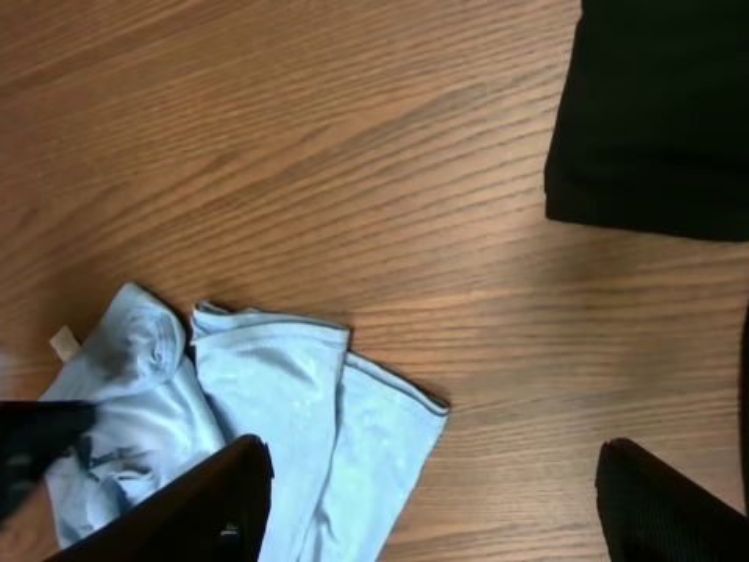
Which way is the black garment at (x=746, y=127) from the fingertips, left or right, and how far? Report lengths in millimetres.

157 millimetres to the right

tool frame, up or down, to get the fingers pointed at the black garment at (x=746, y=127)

up

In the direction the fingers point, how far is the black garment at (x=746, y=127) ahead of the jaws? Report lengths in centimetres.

19.0 centimetres

